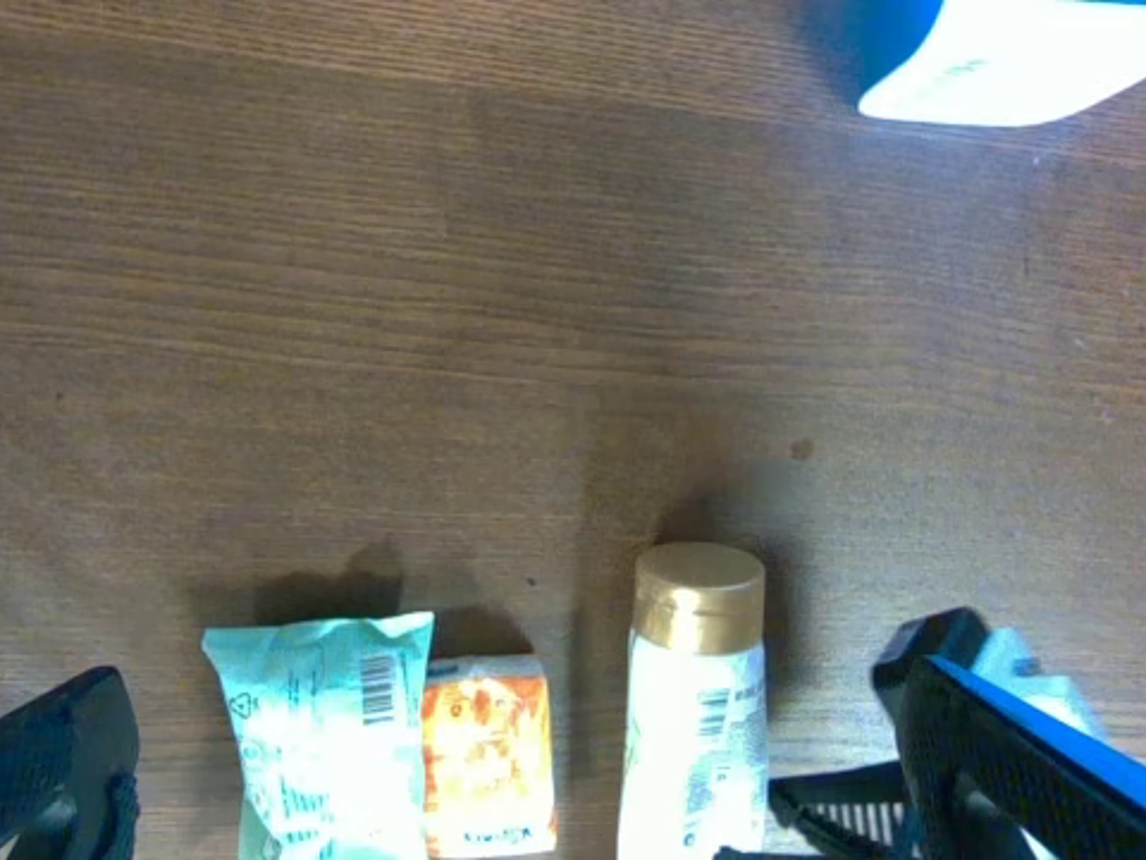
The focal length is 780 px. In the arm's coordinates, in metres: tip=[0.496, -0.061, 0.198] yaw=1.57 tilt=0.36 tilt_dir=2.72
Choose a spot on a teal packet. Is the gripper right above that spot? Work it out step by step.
Teal packet: pixel (321, 679)
Where the gripper would land: (441, 448)
Gap right in the picture ≈ -0.044 m
Gap up in the picture ≈ -0.077 m
Picture right, in the arm's axes = (cos(yaw), sin(yaw)) = (cos(1.57), sin(1.57)) = (0.001, 1.000)
Picture up, in the arm's axes = (-sin(yaw), cos(yaw)) = (-1.000, 0.001)
Move = gap right · picture right + gap up · picture up = -0.044 · (0.001, 1.000) + (-0.077) · (-1.000, 0.001) = (0.077, -0.044) m
New position = tip + move = (0.496, -0.061) + (0.077, -0.044) = (0.573, -0.105) m
Length of the move = √(0.077² + (-0.044)²) = 0.089 m
Lined up (within 0.02 m)? 0.089 ≥ 0.02, so no
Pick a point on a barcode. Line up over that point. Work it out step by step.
Barcode: pixel (380, 691)
Where the gripper would land: (441, 448)
Gap right in the picture ≈ -0.023 m
Gap up in the picture ≈ -0.082 m
Picture right, in the arm's axes = (cos(yaw), sin(yaw)) = (cos(1.57), sin(1.57)) = (0.001, 1.000)
Picture up, in the arm's axes = (-sin(yaw), cos(yaw)) = (-1.000, 0.001)
Move = gap right · picture right + gap up · picture up = -0.023 · (0.001, 1.000) + (-0.082) · (-1.000, 0.001) = (0.082, -0.023) m
New position = tip + move = (0.496, -0.061) + (0.082, -0.023) = (0.578, -0.084) m
Length of the move = √(0.082² + (-0.023)²) = 0.085 m
Lined up already (within 0.02 m)? 0.085 ≥ 0.02, so no
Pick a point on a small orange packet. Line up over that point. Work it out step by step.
Small orange packet: pixel (485, 713)
Where the gripper would land: (441, 448)
Gap right in the picture ≈ 0.015 m
Gap up in the picture ≈ -0.096 m
Picture right, in the arm's axes = (cos(yaw), sin(yaw)) = (cos(1.57), sin(1.57)) = (0.001, 1.000)
Picture up, in the arm's axes = (-sin(yaw), cos(yaw)) = (-1.000, 0.001)
Move = gap right · picture right + gap up · picture up = 0.015 · (0.001, 1.000) + (-0.096) · (-1.000, 0.001) = (0.096, 0.015) m
New position = tip + move = (0.496, -0.061) + (0.096, 0.015) = (0.592, -0.046) m
Length of the move = √(0.096² + 0.015²) = 0.097 m
Lined up already (within 0.02 m)? 0.097 ≥ 0.02, so no
